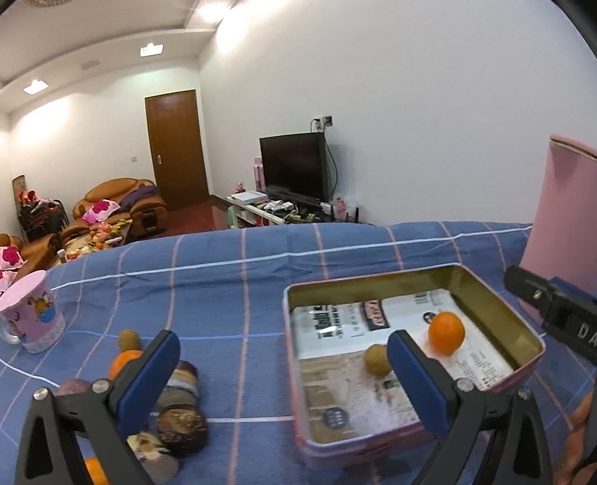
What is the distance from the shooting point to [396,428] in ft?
0.30

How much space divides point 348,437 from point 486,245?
1.000ft

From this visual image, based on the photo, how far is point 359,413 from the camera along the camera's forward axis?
0.14 m

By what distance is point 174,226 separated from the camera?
3.14 meters

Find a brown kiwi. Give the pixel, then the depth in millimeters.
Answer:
(376, 360), 172 millimeters

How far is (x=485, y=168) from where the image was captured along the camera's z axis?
802 millimetres

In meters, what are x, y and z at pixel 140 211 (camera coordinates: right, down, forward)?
(-1.971, -0.424, 2.678)

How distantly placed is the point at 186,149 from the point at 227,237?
13.888ft

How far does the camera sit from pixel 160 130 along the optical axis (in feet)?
11.17

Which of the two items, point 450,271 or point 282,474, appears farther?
point 450,271

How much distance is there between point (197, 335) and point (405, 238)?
261 millimetres

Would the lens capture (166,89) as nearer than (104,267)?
No

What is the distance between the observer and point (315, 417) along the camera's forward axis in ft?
0.47

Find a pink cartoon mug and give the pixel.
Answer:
[30, 317]

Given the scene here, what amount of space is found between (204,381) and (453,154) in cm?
119.1

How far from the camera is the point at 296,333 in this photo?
221mm

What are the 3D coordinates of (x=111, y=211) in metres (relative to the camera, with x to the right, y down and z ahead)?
(-2.417, -0.460, 2.578)

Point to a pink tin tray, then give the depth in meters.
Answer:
(407, 285), 0.246 meters

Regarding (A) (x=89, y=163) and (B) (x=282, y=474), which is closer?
(B) (x=282, y=474)

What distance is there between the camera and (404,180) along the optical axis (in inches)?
46.89
